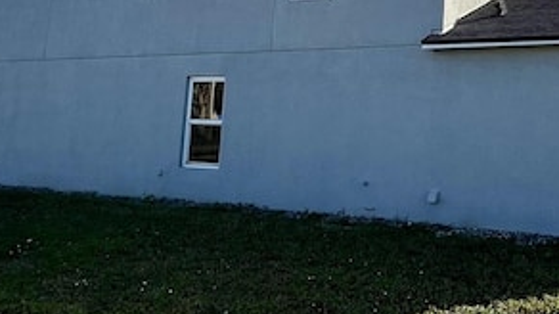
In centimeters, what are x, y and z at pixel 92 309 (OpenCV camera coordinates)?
(-169, 142, 617)

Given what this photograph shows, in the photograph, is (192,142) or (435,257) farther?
(192,142)

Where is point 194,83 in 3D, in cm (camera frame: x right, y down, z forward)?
(-159, -147, 1219)

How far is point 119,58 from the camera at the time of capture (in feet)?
43.5

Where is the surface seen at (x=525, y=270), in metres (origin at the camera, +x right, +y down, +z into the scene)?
(2.85, 1.33, 6.54)

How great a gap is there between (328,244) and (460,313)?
2.91m

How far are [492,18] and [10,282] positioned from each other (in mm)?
7567

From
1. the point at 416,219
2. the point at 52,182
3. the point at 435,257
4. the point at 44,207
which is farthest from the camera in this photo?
the point at 52,182

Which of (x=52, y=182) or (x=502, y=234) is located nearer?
(x=502, y=234)

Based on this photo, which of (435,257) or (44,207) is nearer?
(435,257)

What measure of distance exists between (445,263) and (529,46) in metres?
3.56

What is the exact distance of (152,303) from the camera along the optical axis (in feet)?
20.5

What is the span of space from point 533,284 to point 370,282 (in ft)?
5.79

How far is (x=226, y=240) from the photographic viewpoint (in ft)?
28.3

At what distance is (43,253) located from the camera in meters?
8.40

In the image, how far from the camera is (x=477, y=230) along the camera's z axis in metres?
8.63

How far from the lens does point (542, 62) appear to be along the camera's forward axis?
816 centimetres

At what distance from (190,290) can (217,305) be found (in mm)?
626

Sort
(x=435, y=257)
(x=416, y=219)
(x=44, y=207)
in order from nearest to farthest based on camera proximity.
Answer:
1. (x=435, y=257)
2. (x=416, y=219)
3. (x=44, y=207)

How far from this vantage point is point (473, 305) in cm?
560

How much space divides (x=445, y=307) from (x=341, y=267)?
172cm

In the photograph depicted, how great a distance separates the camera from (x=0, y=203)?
40.3 ft

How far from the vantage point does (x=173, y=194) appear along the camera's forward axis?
12.2 m
